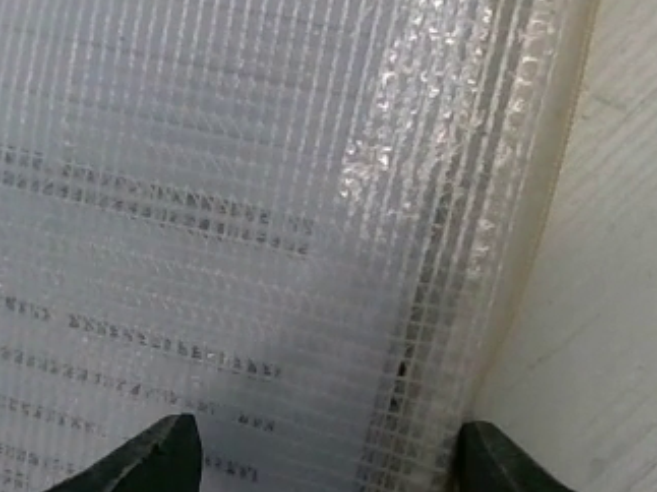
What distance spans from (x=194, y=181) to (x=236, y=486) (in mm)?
59

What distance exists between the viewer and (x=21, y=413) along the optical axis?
0.16 metres

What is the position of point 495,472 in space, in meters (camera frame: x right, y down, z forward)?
(0.024, 0.033, 0.112)

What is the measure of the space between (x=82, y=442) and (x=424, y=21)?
0.341 ft

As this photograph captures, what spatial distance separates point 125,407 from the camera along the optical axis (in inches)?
6.17

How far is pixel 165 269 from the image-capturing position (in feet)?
0.51

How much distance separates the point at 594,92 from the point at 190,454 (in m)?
0.10

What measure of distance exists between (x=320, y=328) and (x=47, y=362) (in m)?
0.06

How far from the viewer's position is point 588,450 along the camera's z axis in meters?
0.14

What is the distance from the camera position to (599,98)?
0.14 metres

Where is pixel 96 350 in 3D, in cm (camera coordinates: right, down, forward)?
(-4.6, 2.1, 15.9)

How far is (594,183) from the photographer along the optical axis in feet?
0.47

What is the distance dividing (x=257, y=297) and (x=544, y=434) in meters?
0.06

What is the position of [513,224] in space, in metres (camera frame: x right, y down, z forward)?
(0.033, -0.004, 0.143)

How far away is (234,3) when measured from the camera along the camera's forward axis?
0.15m

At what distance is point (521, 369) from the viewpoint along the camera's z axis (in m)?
0.14

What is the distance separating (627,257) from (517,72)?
38 mm

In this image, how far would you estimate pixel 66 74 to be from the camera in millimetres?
162
